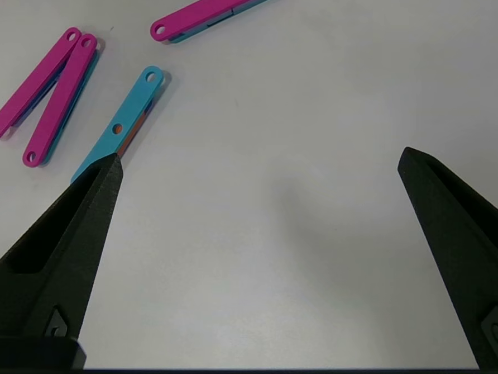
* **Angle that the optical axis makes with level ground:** 71 degrees
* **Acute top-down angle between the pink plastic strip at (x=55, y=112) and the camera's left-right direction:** 68 degrees
